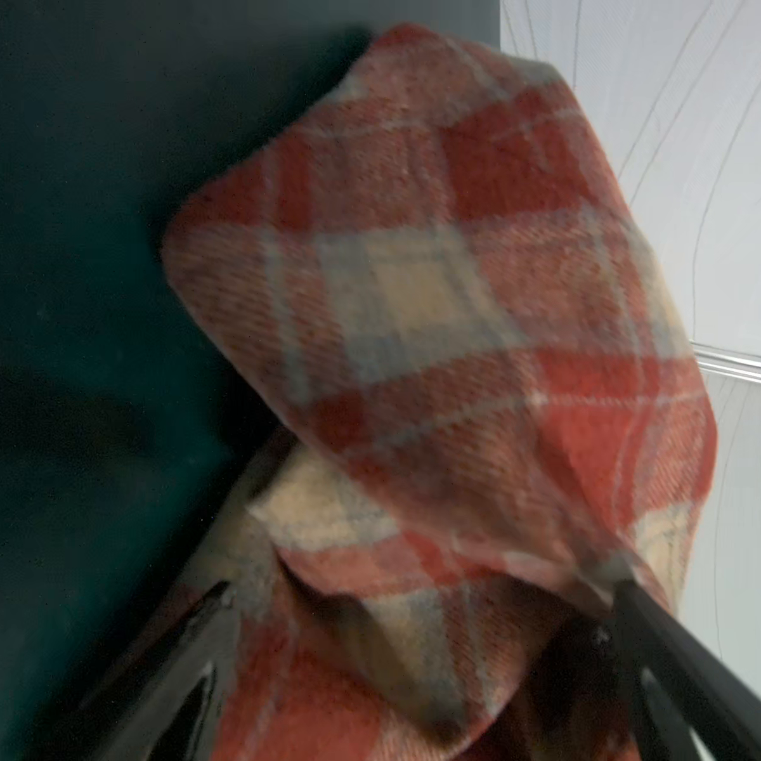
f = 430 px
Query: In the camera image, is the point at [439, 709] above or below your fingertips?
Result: Below
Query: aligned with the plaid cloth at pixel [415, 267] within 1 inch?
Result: No
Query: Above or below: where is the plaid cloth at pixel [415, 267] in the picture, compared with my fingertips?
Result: Above
